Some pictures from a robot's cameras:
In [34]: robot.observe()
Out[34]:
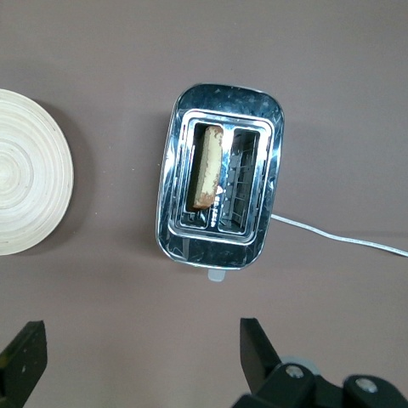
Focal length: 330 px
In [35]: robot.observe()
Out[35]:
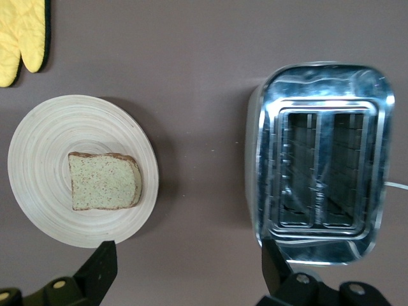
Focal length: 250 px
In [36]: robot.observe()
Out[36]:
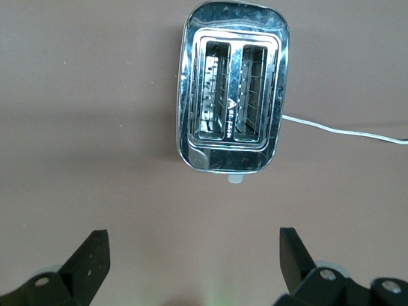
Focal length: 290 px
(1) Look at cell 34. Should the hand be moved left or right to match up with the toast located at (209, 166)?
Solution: right
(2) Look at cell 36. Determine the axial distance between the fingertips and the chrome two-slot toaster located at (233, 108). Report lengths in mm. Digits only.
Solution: 265
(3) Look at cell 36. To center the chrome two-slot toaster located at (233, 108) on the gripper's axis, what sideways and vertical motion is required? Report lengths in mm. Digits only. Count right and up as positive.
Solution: (43, 59)
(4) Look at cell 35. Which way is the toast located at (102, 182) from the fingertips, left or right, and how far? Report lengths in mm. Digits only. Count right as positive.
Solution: -186
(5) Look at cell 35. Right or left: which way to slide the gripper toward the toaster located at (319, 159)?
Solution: right
